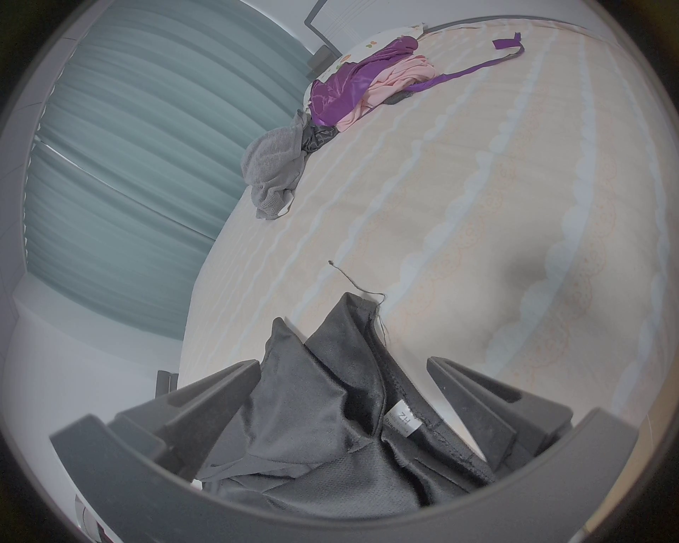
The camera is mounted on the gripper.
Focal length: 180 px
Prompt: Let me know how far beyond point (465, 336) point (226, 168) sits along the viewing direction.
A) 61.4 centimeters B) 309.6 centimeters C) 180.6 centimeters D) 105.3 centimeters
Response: D)

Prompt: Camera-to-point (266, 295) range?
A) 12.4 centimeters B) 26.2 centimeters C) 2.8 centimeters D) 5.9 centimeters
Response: B)

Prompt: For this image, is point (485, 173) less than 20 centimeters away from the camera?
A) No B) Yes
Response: B)

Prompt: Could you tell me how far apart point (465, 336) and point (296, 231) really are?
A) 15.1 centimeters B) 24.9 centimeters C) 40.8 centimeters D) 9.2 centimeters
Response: B)

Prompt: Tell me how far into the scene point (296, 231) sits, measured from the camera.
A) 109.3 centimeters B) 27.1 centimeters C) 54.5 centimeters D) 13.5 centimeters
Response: B)

